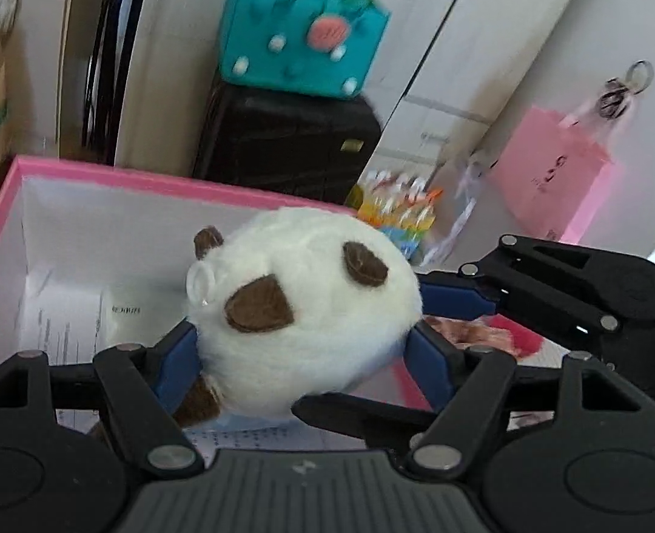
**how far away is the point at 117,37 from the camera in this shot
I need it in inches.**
36.2 inches.

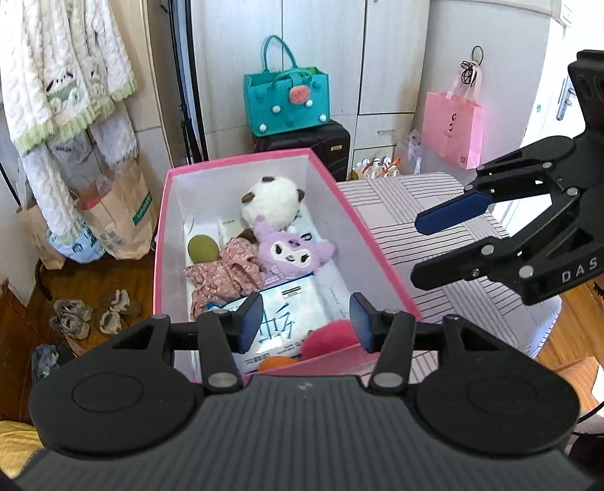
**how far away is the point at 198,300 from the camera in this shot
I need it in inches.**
11.4 inches.

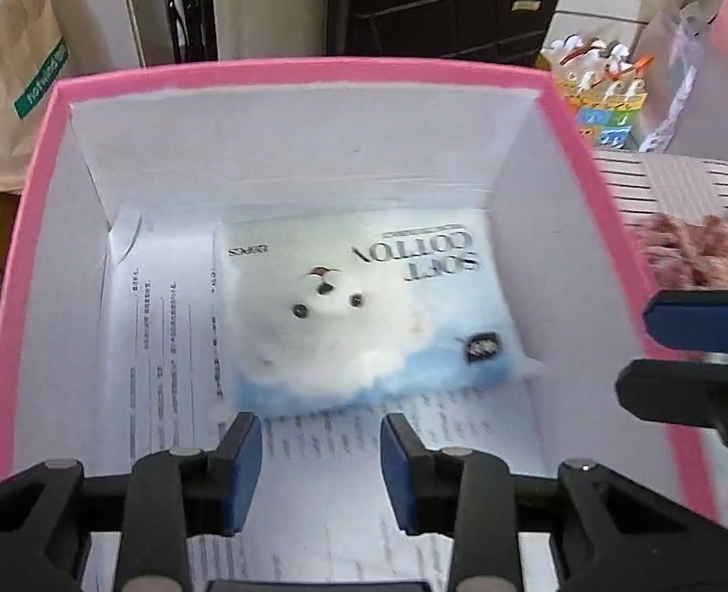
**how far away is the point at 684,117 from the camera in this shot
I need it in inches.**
44.8 inches.

